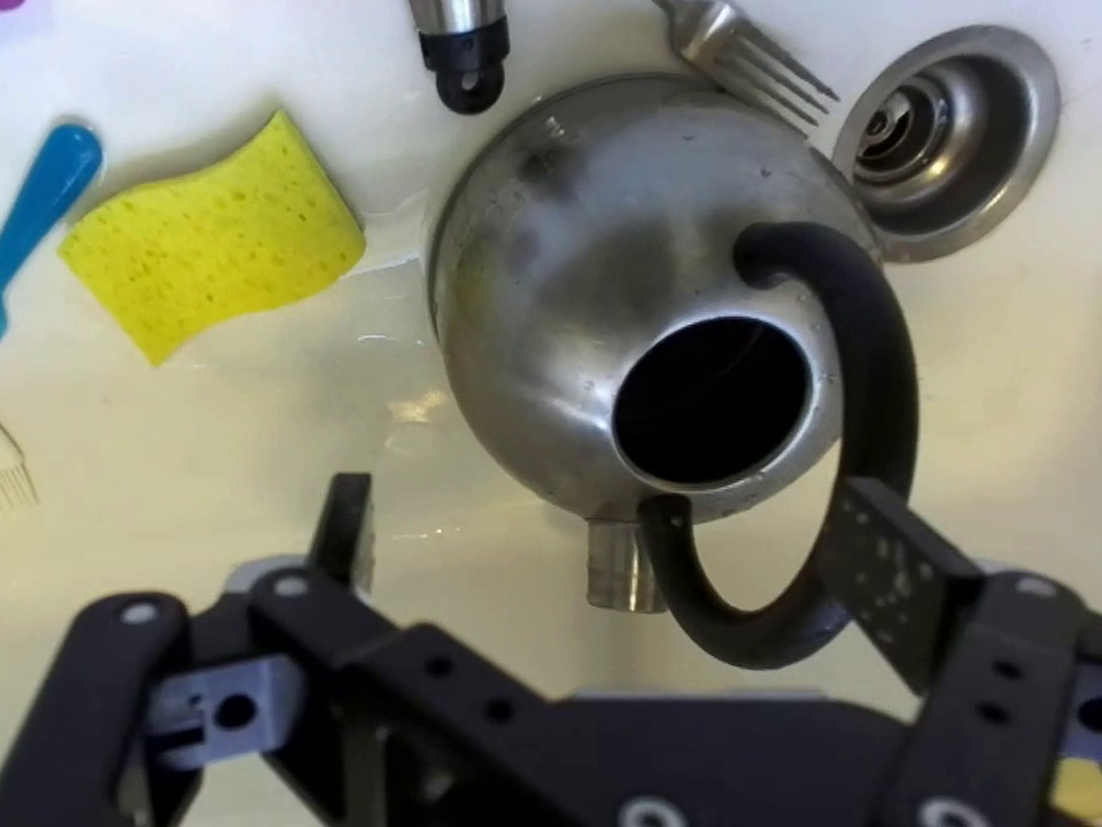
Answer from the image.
Question: If the aim is to nudge the fork at <720, 41> so it ends up nearer the drain at <949, 128>, should the gripper contact the fork at <720, 41> on its left or right side from the camera's perspective?
Answer: left

Question: If a scanner bar swept this photo starting at its right side, which would it pass over later, the drain at <949, 128> or the fork at <720, 41>?
Answer: the fork

Question: If a spotlight crossed the photo starting at the left edge, would it light the sponge at <215, 245> before or after lighting the centre?
Answer: before

Question: If objects in the photo were listed from top to bottom, which of the fork at <720, 41> or the sponge at <215, 245> would come later?
Answer: the sponge

